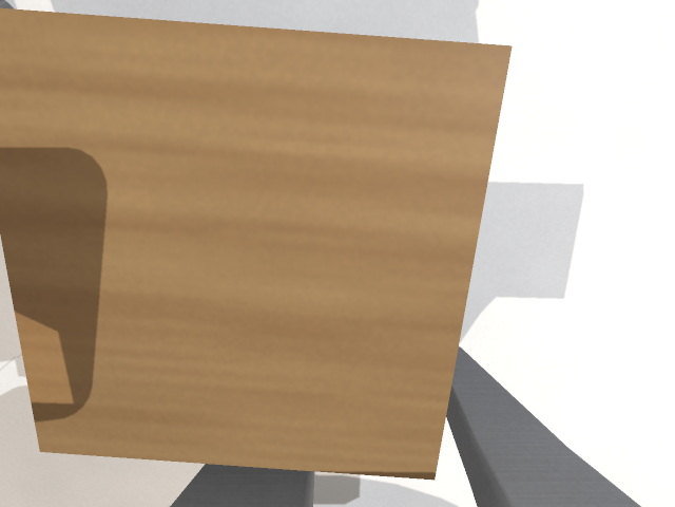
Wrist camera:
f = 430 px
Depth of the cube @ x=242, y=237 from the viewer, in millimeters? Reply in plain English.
The cube @ x=242, y=237 sits about 44 millimeters away.
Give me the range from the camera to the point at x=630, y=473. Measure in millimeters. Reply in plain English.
Somewhere near 114 millimeters.
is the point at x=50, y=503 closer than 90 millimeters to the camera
no
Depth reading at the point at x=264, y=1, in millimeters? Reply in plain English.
It's 81 millimeters away.
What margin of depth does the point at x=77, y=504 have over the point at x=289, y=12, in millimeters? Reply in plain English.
Around 40 millimeters, I think.
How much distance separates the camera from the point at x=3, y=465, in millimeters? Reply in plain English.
It's 117 millimeters away.
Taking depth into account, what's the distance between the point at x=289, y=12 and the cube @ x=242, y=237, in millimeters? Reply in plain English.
Estimated: 58 millimeters.
